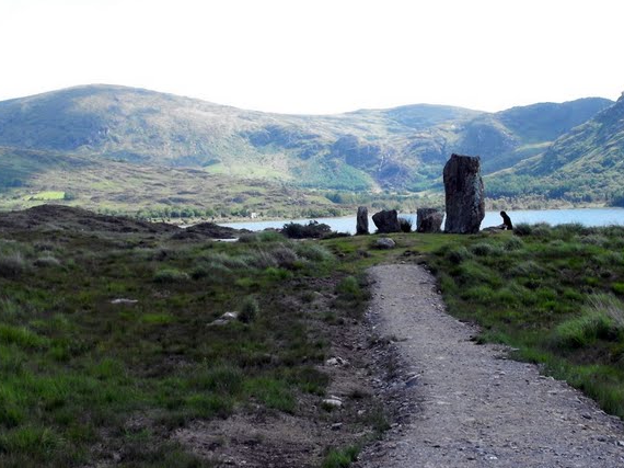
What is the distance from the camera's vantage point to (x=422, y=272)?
24.5 meters

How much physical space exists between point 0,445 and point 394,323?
10.5 meters

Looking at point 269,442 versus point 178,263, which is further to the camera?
point 178,263

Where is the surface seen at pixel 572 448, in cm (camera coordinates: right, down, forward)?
(326, 270, 728)

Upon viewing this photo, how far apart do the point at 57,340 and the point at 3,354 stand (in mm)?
1967

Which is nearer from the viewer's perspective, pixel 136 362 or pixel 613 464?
pixel 613 464

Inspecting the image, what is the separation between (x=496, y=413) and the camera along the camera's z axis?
8803 mm

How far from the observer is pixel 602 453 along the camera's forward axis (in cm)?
704

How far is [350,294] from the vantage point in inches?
829

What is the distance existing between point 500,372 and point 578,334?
3.09 meters

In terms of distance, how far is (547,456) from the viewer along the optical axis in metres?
7.09

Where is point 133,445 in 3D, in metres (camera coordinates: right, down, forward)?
(-2.19, 2.63, 7.98)

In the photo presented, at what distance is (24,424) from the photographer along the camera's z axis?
8.20m

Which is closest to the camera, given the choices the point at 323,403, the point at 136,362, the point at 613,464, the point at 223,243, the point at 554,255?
the point at 613,464

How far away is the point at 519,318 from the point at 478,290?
3.39m

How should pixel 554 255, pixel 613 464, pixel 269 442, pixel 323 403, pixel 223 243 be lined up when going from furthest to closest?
pixel 223 243 > pixel 554 255 > pixel 323 403 > pixel 269 442 > pixel 613 464

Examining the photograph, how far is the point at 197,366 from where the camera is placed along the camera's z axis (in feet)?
40.3

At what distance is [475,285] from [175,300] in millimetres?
9896

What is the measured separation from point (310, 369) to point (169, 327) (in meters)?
5.10

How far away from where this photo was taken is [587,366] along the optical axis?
37.0ft

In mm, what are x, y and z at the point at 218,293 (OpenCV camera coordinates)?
(-3023, 1966, 20707)

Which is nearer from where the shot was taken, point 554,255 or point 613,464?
point 613,464

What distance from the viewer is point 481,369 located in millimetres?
11291
